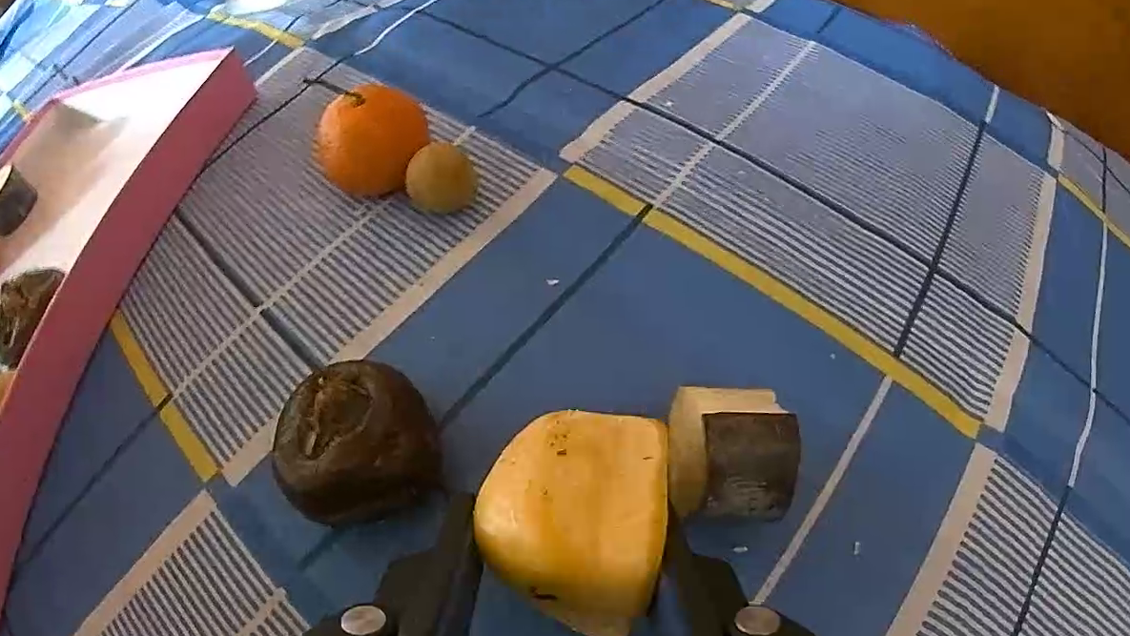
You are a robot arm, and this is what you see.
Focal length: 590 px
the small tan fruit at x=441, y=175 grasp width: 0.024 m
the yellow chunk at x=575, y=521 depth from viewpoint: 0.100 m
